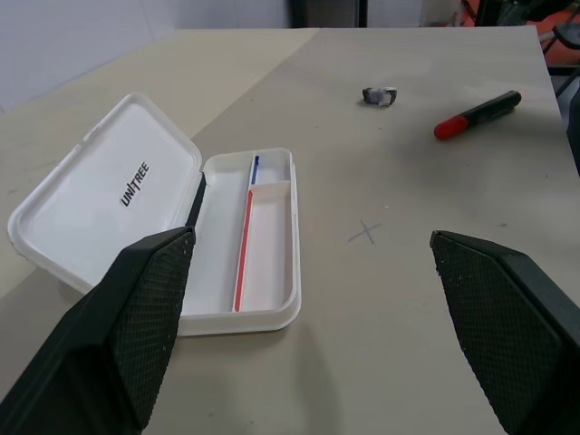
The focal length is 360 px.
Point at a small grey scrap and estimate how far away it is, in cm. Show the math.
Pixel: (381, 97)
Edges: (363, 96), (396, 96)
Size in the image = 396 - 363 = 33 px
Real size ≈ 3.8 cm
Depth = focal length × real size / size in the image = 360 × 3.8 / 33 = 41.5 cm
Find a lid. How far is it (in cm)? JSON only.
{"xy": [123, 188], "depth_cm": 23.0}
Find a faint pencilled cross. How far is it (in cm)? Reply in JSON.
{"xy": [367, 230], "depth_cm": 26.6}
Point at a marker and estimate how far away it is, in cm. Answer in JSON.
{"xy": [500, 106], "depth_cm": 37.2}
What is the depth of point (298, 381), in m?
0.18
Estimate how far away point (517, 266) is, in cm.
7.1
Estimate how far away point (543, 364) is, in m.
0.06
